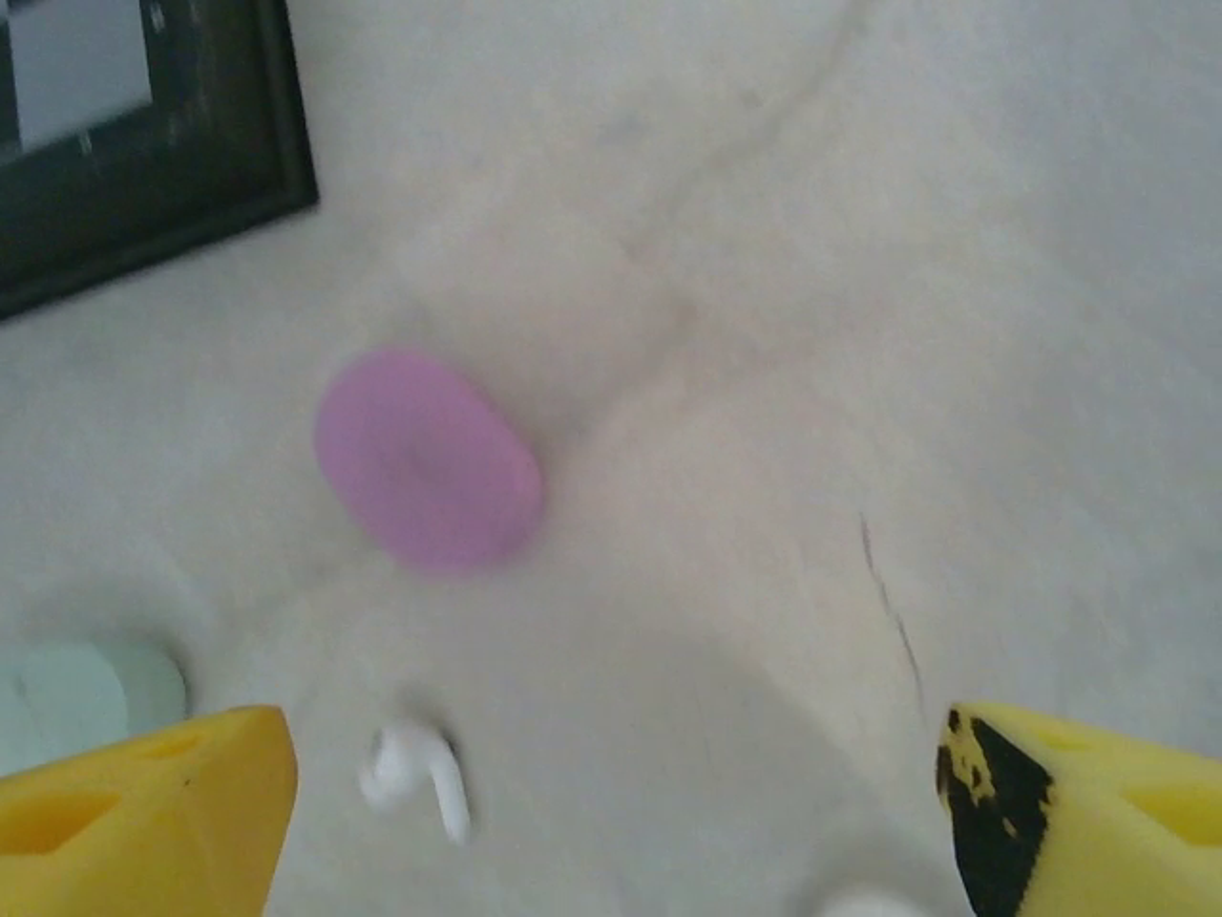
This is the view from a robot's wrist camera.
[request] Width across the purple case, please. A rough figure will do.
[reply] Maybe 4 cm.
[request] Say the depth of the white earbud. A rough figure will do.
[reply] Approximately 18 cm.
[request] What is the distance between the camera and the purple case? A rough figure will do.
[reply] 17 cm, roughly.
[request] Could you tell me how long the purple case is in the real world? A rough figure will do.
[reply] Looks like 6 cm.
